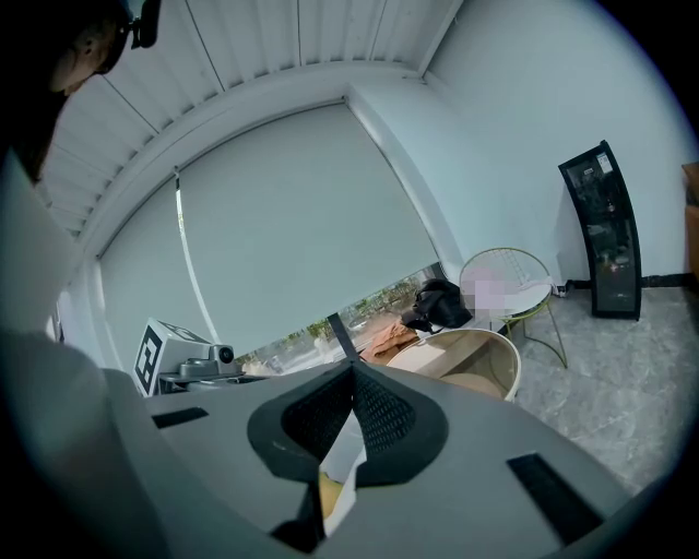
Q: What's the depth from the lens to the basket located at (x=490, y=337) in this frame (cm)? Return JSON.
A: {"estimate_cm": 61.8}
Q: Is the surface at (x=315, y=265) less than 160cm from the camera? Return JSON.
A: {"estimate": true}
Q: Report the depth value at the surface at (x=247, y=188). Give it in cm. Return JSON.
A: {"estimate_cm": 104.1}
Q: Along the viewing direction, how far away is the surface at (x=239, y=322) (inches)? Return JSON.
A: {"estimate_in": 39.1}
